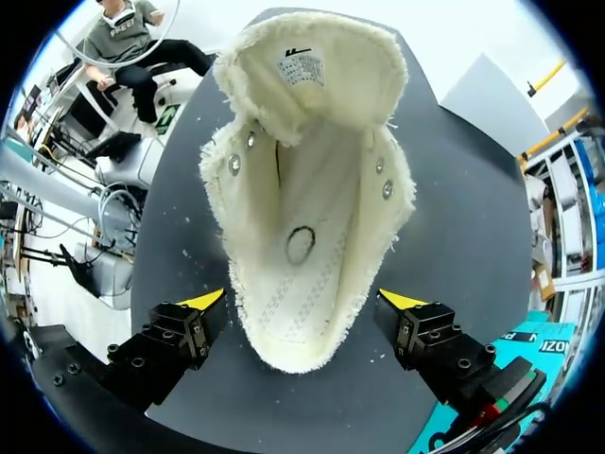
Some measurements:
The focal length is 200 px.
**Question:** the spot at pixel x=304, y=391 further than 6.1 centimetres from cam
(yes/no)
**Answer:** Yes.

